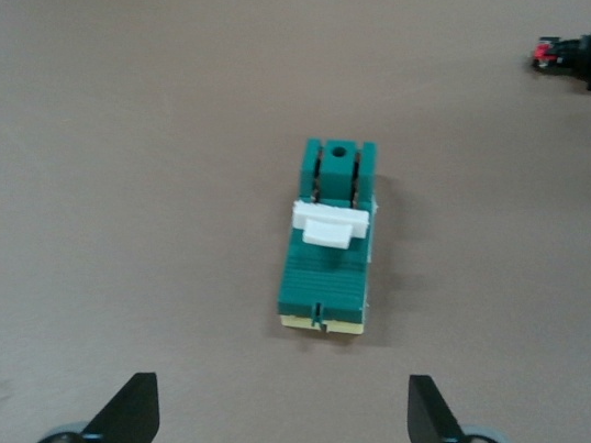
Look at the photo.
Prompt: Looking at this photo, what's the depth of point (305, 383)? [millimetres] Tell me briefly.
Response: About 210 mm.

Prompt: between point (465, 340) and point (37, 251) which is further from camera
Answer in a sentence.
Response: Point (37, 251) is farther.

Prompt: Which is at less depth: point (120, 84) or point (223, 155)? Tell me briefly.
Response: Point (223, 155), it seems.

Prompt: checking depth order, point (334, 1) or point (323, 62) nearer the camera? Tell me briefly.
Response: Looks like point (323, 62).

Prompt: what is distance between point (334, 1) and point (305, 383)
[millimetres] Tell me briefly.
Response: Around 393 mm, point to point.

